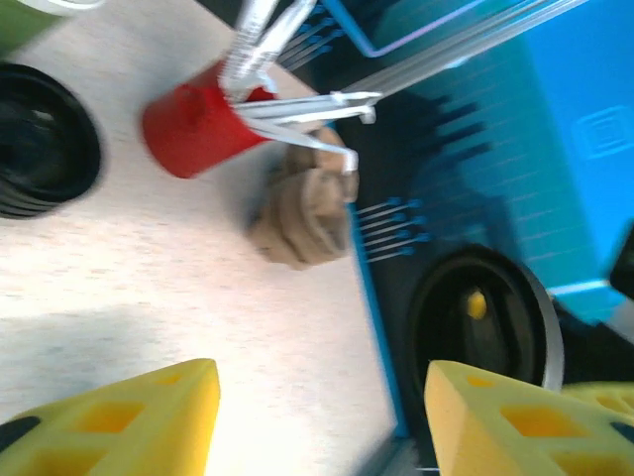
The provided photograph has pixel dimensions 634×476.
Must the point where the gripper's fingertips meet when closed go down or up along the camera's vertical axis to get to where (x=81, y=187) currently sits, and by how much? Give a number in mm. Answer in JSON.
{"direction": "up", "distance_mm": 69}

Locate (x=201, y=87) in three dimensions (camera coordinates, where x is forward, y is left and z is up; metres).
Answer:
(0.346, 0.104, 0.135)

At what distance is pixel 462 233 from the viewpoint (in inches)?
29.75

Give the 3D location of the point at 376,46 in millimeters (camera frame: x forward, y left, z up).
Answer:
(735, -115, 366)

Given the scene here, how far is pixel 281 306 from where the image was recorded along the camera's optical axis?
0.52 m

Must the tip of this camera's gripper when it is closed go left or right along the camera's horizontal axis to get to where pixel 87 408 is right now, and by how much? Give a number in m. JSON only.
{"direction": "left", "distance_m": 0.042}

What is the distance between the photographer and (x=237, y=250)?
47.4 centimetres

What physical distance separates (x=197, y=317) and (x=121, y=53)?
0.29 meters

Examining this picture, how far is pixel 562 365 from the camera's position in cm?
13.4

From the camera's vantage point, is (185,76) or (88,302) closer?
(88,302)

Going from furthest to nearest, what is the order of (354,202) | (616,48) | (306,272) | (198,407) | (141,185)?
(354,202)
(616,48)
(306,272)
(141,185)
(198,407)

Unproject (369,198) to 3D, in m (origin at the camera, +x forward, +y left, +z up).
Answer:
(0.855, -0.117, 0.085)

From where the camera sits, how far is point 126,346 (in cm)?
31.7

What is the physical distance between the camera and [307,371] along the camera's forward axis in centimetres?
53.0

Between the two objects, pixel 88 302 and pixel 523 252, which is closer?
pixel 88 302

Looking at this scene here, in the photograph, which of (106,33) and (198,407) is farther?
(106,33)

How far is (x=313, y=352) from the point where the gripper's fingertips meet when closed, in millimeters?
484

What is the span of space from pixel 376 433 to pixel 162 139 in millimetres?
572

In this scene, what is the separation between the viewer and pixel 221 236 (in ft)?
1.49

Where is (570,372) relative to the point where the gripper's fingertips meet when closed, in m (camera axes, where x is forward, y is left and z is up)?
(0.116, -0.138, -0.040)

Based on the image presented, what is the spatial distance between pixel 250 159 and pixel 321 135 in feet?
0.35

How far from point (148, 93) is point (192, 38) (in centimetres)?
14.9

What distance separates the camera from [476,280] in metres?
0.18

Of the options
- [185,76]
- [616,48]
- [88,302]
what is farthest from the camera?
[616,48]

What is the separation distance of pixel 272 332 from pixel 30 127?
0.33 metres

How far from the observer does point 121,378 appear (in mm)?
306

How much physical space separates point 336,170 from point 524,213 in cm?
38.1
